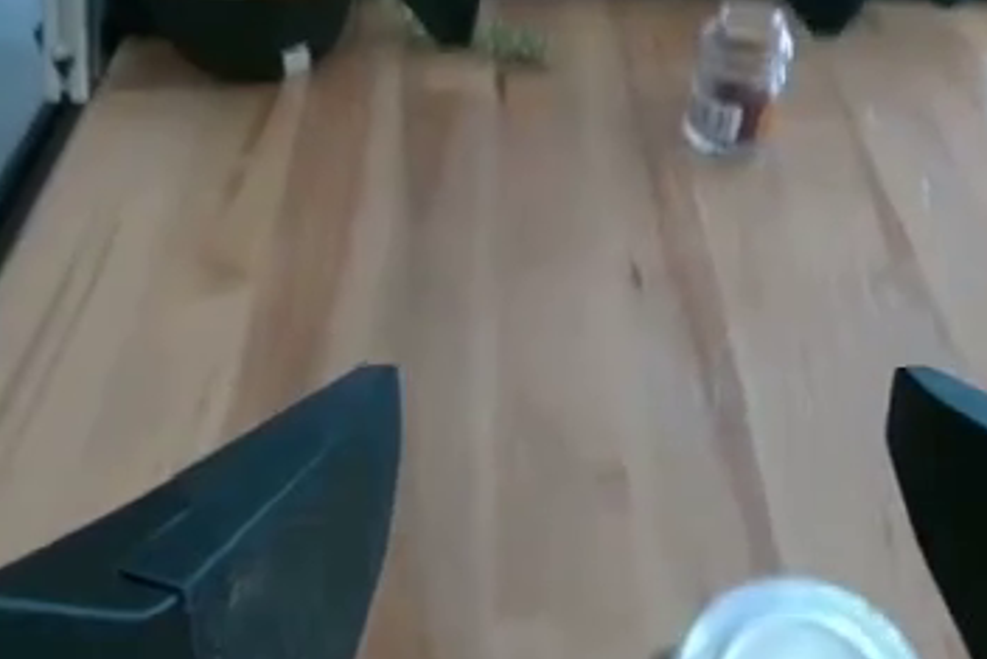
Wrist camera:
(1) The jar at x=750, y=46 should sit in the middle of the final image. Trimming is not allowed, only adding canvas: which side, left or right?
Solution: right
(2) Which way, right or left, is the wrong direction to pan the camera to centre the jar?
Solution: left
